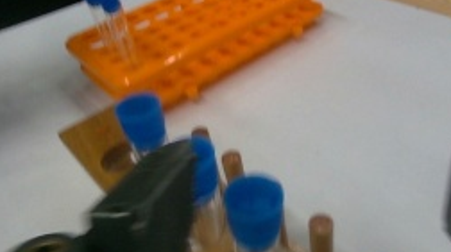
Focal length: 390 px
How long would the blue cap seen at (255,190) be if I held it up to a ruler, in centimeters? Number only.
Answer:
2
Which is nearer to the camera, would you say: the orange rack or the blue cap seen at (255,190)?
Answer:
blue cap
